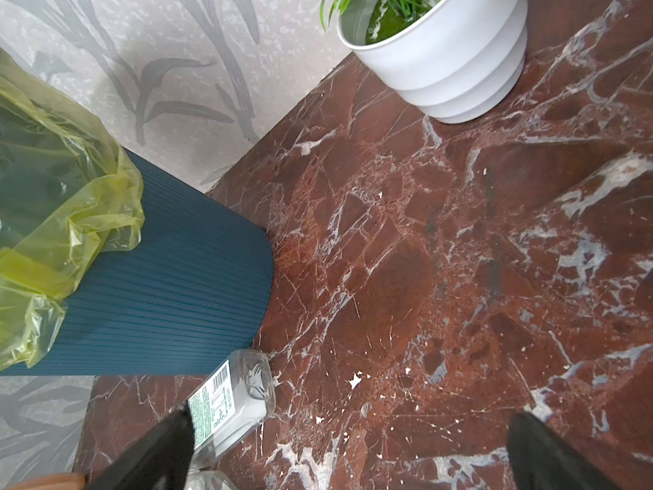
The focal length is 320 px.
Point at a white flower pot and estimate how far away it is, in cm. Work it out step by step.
Location: (452, 61)
Edges: (373, 70), (524, 22)
Apparent span = √((524 − 373)² + (70 − 22)²) = 158 px
True span ≈ 10.9 cm
Depth = focal length × true span / apparent span = 320 × 10.9 / 158 = 22.1 cm
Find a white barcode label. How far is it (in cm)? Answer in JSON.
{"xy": [211, 404], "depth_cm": 33.0}
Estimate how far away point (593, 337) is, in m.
0.18
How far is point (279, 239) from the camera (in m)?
0.42
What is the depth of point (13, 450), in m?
0.63
